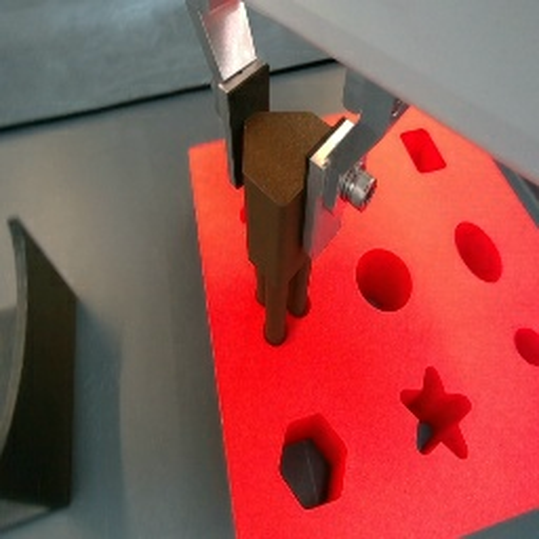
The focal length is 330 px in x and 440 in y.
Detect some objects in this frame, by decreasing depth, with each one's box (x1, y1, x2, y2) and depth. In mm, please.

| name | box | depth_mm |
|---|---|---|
| black curved part | [0, 219, 76, 531] | 204 |
| red shape sorting board | [189, 109, 539, 539] | 189 |

